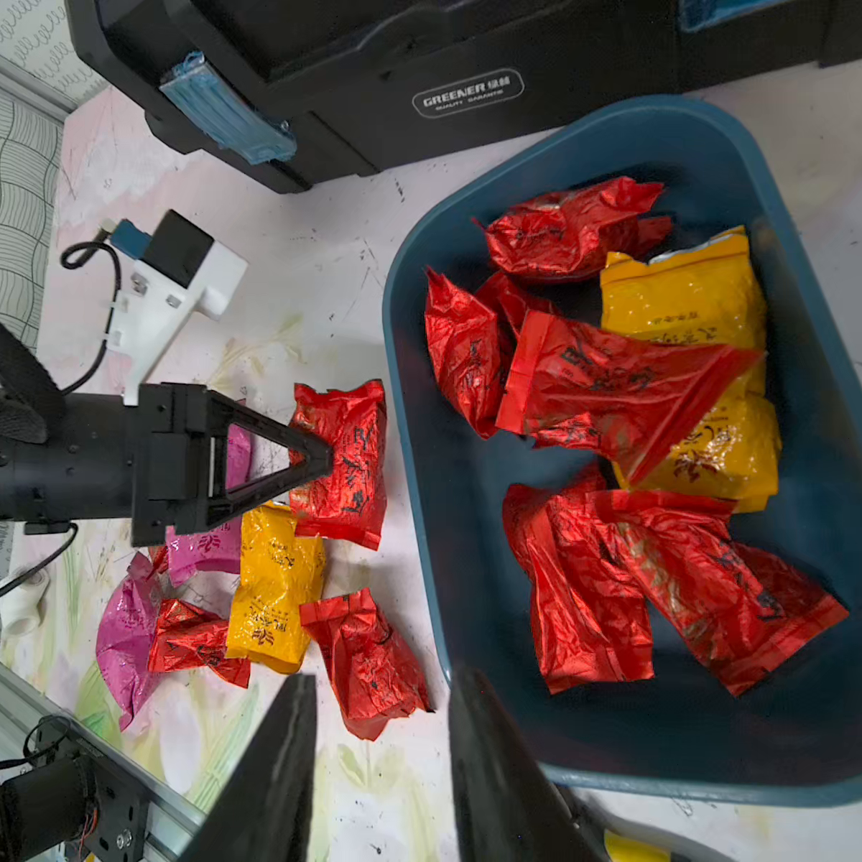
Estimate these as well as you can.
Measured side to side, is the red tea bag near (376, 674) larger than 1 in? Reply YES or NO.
YES

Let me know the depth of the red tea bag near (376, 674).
~11.0 in

